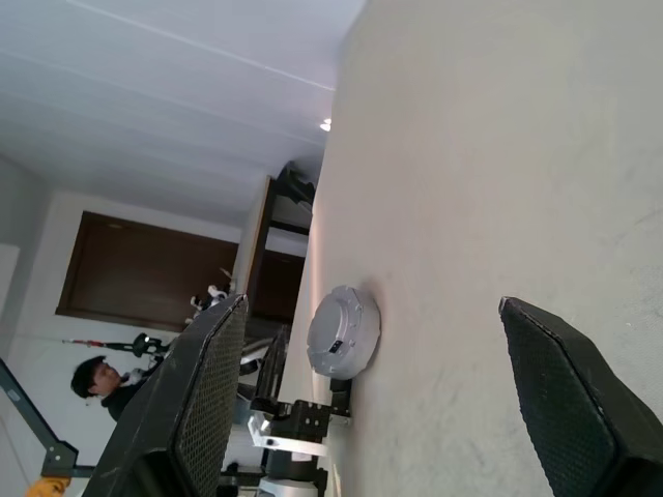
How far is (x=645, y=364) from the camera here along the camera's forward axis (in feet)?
0.481

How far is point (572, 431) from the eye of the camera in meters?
0.071

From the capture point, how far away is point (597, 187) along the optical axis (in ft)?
0.594

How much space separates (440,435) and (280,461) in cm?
17.9

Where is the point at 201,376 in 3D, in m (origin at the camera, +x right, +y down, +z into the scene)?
(-0.023, 0.024, 0.073)

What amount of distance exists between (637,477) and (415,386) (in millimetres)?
237

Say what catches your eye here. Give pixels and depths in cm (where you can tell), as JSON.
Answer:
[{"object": "person", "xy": [88, 377]}, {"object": "closed case", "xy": [344, 331], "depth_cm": 37.4}]

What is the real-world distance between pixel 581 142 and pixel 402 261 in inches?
7.13

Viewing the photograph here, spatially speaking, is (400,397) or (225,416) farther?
(400,397)

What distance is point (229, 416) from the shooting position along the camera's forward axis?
0.285ft

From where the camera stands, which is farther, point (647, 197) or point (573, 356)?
point (647, 197)

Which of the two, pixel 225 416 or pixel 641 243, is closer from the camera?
pixel 225 416

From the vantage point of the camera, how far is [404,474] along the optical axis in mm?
278

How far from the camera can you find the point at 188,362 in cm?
7.5

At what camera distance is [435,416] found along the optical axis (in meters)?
0.258

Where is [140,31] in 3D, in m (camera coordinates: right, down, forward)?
(-0.429, -0.500, 0.928)

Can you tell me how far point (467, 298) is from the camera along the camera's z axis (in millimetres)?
252

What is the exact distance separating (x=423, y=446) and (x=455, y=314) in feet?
0.295
